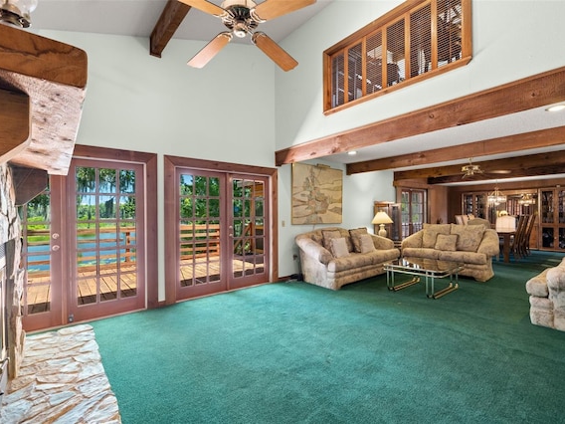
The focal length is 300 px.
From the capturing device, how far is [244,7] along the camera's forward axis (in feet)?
7.25

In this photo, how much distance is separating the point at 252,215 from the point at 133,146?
79.4 inches

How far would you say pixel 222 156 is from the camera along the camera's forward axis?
4.61 metres

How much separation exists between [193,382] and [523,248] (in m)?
8.72

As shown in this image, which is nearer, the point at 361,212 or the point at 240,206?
the point at 240,206

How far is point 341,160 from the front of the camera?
605cm

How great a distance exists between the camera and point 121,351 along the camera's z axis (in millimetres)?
2713

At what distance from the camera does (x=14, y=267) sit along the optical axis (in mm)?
2210

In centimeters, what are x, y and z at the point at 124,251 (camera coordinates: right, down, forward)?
(-196, 49, 383)

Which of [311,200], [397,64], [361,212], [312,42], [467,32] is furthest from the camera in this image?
[361,212]

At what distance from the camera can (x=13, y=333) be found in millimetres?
2263

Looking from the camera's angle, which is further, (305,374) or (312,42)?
(312,42)

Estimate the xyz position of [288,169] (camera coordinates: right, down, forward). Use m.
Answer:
(0.12, -0.75, 5.39)

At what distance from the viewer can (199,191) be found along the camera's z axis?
14.7 feet

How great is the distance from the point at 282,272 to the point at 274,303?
128cm

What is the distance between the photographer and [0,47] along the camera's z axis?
0.58 m

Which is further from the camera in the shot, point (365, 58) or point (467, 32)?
point (365, 58)

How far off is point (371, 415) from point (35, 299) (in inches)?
138

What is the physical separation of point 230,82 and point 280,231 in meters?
2.52

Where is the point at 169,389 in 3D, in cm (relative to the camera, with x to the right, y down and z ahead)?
(-78, 123, 212)

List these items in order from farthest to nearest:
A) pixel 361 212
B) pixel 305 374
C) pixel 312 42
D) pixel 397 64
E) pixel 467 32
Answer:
pixel 361 212 → pixel 312 42 → pixel 397 64 → pixel 467 32 → pixel 305 374

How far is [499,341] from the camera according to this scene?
8.96 ft

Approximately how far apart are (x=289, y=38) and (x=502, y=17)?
10.4ft
